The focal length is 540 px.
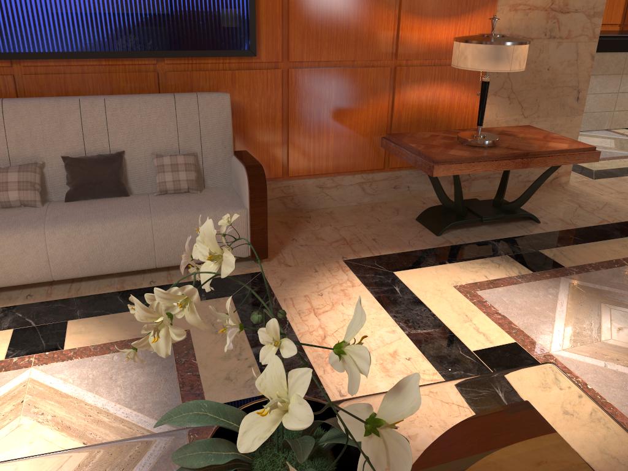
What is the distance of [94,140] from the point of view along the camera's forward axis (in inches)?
122

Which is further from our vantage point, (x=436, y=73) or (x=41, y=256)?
(x=436, y=73)

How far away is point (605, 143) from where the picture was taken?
6230mm

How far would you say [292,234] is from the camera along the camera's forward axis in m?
3.66

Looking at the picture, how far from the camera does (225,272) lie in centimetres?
94

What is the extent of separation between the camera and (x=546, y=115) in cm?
450

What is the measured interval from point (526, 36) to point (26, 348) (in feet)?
12.9

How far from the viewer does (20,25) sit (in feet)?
9.84

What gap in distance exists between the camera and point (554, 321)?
8.98ft

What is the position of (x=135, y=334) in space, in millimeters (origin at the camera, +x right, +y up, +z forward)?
(-838, -568, 2555)

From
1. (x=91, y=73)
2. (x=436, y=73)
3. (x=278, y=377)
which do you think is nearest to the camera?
(x=278, y=377)

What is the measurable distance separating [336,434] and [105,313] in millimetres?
2000

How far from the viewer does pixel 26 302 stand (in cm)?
280

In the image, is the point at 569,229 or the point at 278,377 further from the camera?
the point at 569,229

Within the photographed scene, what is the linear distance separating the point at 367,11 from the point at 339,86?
522 millimetres

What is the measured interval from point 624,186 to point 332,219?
2741mm

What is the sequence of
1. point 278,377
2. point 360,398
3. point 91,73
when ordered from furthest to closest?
1. point 91,73
2. point 360,398
3. point 278,377

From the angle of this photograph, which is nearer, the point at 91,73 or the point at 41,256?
the point at 41,256

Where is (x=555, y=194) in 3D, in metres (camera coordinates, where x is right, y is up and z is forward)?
(2.02, 0.16, 4.55)

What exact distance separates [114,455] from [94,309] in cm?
162

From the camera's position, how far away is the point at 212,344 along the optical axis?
2.50m

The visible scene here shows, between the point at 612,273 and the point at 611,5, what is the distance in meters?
7.50

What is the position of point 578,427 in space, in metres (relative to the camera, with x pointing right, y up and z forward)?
(0.67, -0.54, 1.38)
